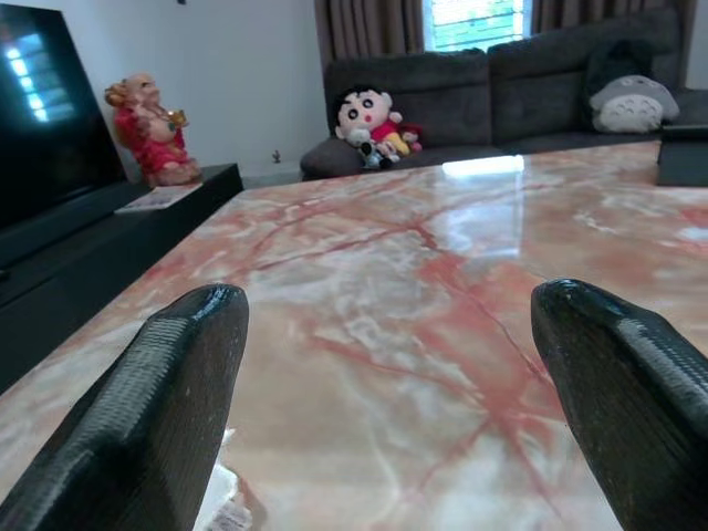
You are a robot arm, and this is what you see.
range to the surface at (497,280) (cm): 40.1
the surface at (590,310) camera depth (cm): 8.1
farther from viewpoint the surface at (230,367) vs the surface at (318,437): surface at (318,437)
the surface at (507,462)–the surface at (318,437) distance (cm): 10.6
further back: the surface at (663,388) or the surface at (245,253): surface at (245,253)
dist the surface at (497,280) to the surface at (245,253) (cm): 30.8
